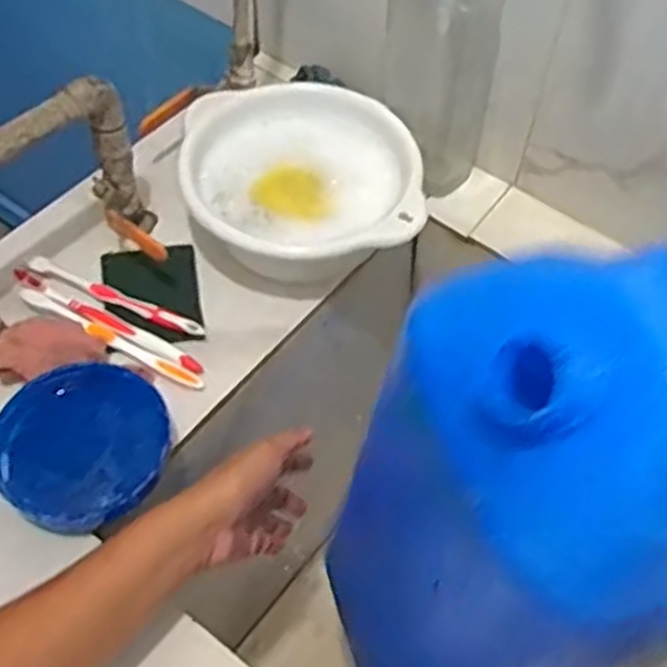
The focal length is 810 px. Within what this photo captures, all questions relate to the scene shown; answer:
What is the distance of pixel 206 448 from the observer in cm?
66.4

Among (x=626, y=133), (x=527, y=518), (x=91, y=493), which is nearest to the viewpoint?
(x=527, y=518)

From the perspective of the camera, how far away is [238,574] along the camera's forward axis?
3.150 feet

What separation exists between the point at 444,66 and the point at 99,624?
0.507 metres

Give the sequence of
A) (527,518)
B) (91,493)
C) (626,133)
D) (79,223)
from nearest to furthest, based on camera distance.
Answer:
1. (527,518)
2. (91,493)
3. (626,133)
4. (79,223)

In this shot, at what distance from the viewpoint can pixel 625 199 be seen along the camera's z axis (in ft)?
2.390

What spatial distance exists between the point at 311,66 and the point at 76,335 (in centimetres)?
36.9

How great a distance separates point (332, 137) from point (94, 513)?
369 millimetres

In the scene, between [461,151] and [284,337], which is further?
[461,151]

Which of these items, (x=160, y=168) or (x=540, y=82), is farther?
(x=160, y=168)

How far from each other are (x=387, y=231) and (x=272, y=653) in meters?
0.552

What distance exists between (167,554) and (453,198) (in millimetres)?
451

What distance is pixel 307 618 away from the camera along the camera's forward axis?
96.5 cm

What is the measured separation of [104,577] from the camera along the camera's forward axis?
1.577 ft

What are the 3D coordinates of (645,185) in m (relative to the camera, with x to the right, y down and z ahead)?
(0.276, -0.131, 0.701)

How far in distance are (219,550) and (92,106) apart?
34.1 centimetres

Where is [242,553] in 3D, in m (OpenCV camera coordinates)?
(-0.062, 0.150, 0.557)

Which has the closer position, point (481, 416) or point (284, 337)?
point (481, 416)

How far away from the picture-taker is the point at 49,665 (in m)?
0.451

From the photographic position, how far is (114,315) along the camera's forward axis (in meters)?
0.692

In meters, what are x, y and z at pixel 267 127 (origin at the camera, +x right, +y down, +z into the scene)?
(-0.059, -0.184, 0.722)

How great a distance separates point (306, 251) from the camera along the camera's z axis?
65.4 centimetres

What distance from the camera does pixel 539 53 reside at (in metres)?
0.665
